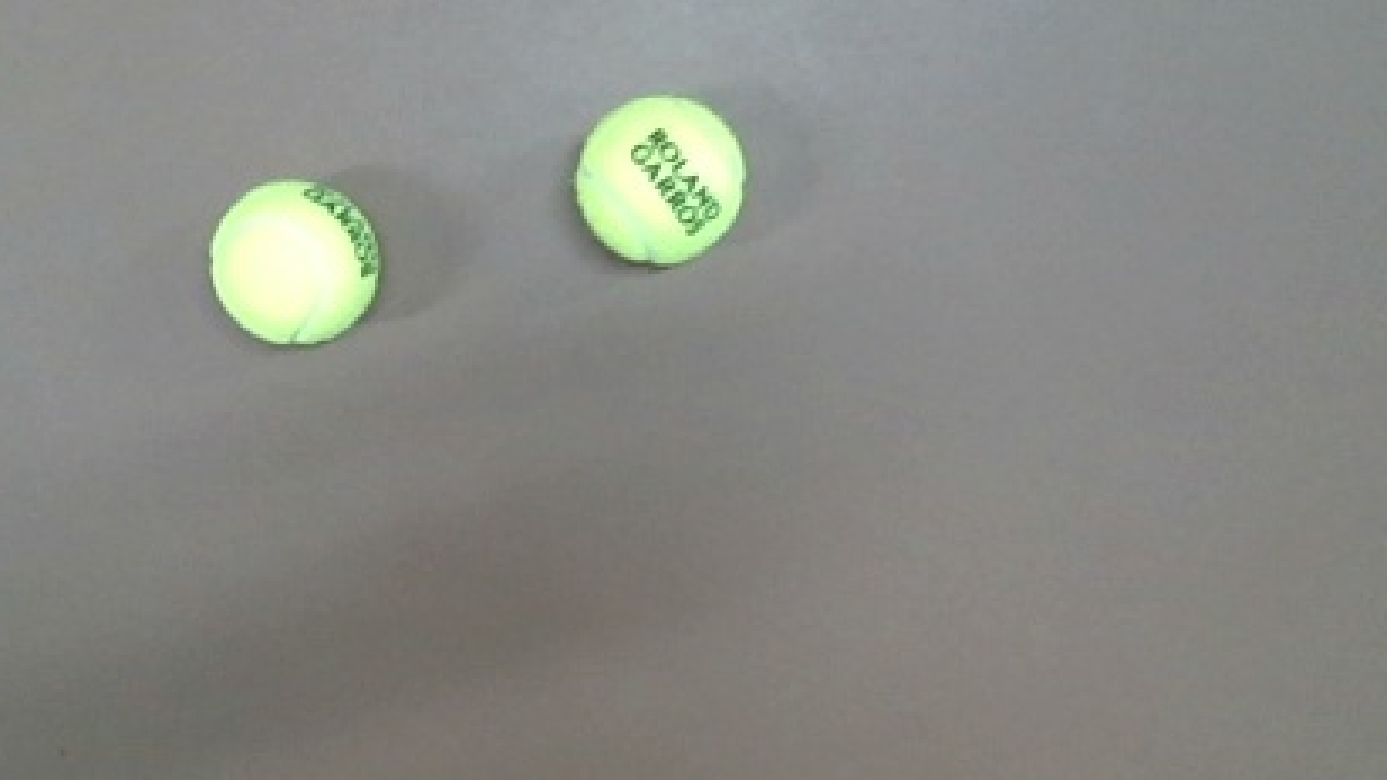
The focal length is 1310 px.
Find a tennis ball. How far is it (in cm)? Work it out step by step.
Pixel: (659, 184)
Edges: (600, 239), (720, 120)
Apparent span = √((720 − 600)² + (239 − 120)²) = 169 px
True span ≈ 6.8 cm
Depth = focal length × true span / apparent span = 1310 × 6.8 / 169 = 52.7 cm
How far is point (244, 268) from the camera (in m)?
0.520
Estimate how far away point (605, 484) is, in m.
0.591
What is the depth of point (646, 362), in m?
0.583
